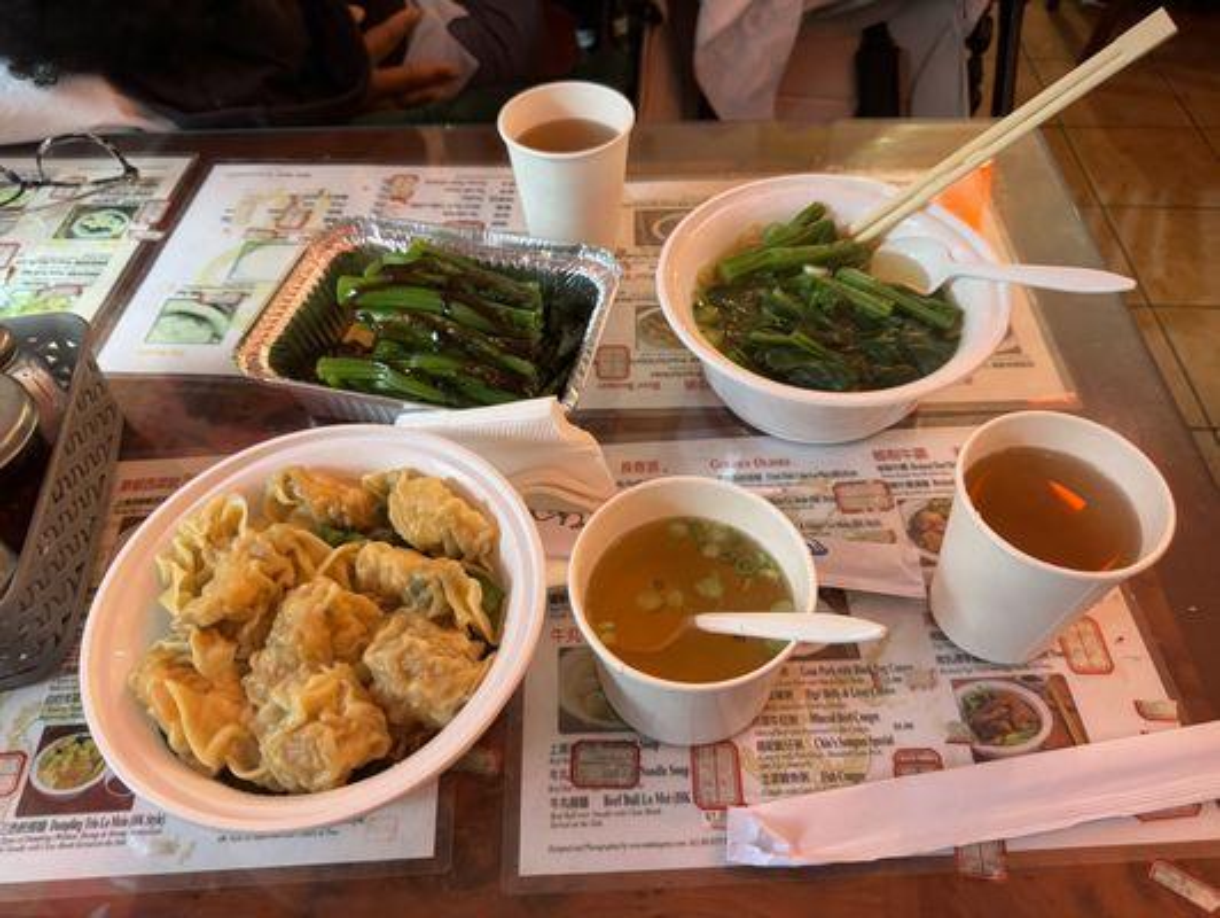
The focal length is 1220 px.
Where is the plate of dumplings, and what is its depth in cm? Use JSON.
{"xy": [310, 627], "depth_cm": 45.4}
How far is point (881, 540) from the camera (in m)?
0.532
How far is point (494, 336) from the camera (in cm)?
58.3
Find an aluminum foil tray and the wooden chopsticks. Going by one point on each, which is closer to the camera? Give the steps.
Aluminum foil tray: pixel (363, 242), depth: about 63.0 cm
Wooden chopsticks: pixel (1019, 122), depth: about 53.0 cm
Depths: 53.0 < 63.0
Closer: wooden chopsticks
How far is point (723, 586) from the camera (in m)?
0.474
